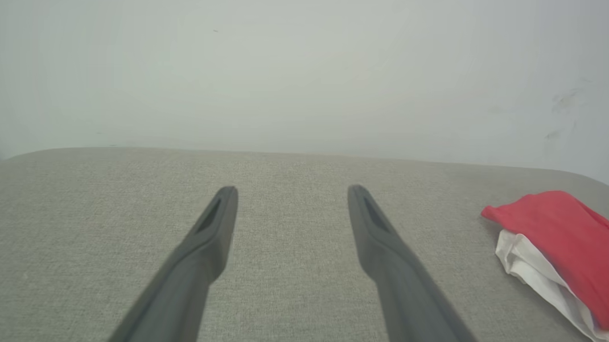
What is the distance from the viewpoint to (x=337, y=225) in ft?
0.988

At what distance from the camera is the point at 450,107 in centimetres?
64.9

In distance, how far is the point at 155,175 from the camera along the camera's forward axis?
35.8cm

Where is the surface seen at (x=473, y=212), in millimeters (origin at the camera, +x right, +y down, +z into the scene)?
(218, 54, 356)

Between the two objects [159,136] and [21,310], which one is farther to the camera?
[159,136]

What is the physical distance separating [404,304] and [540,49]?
797 mm

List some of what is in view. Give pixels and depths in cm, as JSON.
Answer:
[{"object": "garment", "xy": [577, 246], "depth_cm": 24.6}]

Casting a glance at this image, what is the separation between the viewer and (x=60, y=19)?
0.489 meters

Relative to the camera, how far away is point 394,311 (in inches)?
2.53

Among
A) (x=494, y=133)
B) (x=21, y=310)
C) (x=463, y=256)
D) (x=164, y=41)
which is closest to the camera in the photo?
(x=21, y=310)

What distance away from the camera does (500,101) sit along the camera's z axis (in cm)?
65.3

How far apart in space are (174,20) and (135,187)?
35.5cm

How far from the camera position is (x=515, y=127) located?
27.27 inches

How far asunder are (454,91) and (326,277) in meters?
0.574

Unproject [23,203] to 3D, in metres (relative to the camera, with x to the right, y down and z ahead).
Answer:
(-0.308, 0.035, 0.287)

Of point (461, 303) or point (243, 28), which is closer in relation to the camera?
point (461, 303)

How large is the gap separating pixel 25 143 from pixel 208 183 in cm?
57.5

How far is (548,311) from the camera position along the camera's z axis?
0.779ft
